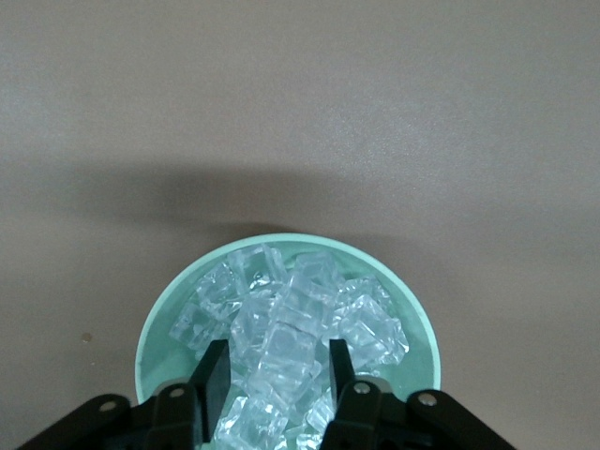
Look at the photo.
What's the left-right, up-down, front-back correction to get the jaws on the ice seen at <257, 266>? Answer in a sentence.
Answer:
It needs 1 centimetre to the left, 4 centimetres up and 1 centimetre forward.
